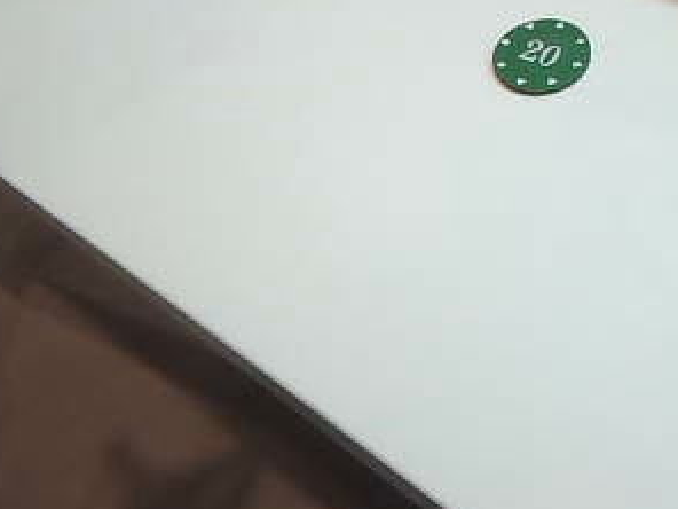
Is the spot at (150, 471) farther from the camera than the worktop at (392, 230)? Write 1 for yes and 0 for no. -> 1
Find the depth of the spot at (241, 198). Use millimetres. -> About 408 mm
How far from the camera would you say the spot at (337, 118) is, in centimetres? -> About 41.6 cm
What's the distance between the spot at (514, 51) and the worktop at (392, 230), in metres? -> About 0.092 m
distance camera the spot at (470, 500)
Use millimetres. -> About 321 mm
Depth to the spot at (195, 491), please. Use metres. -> About 1.125 m
